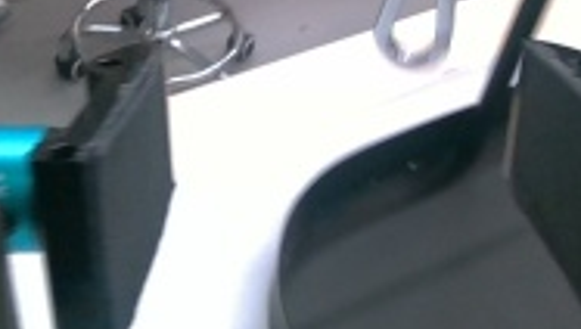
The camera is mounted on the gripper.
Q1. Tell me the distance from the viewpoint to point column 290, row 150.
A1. I'd estimate 13.7 in.

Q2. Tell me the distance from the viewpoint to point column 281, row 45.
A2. I'd estimate 58.9 in.

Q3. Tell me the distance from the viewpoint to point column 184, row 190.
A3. I'd estimate 12.6 in.

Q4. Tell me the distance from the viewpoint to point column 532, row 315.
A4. I'd estimate 11.7 in.

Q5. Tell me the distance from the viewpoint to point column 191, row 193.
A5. I'd estimate 12.5 in.

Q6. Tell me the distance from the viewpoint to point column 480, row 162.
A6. I'd estimate 14.0 in.

